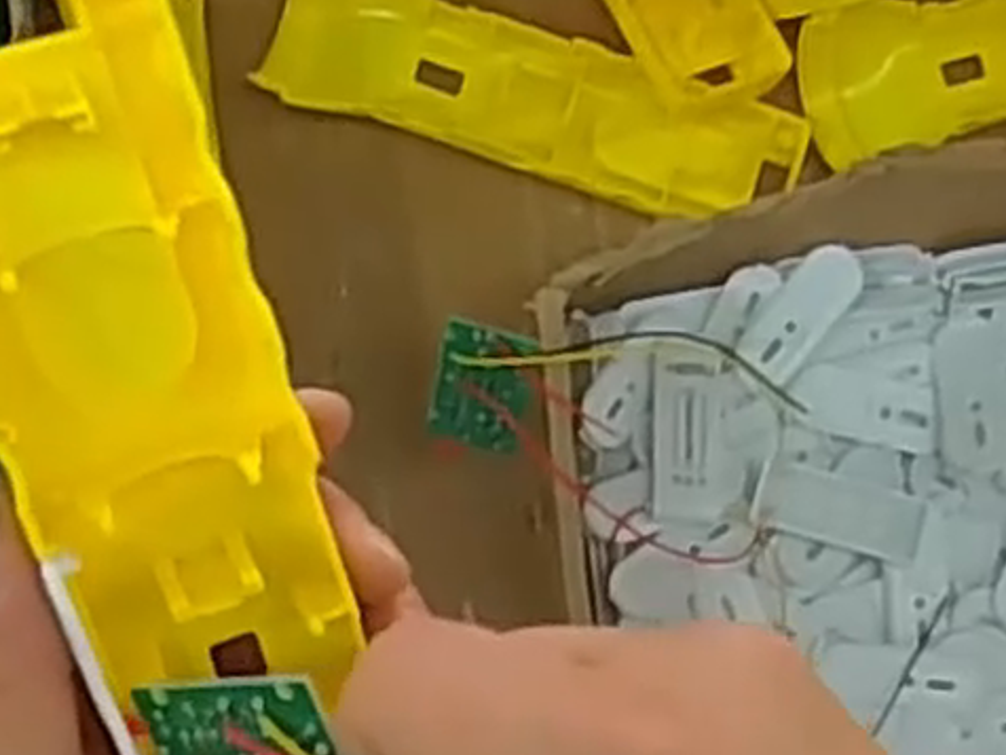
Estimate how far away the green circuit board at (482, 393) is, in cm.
43.4
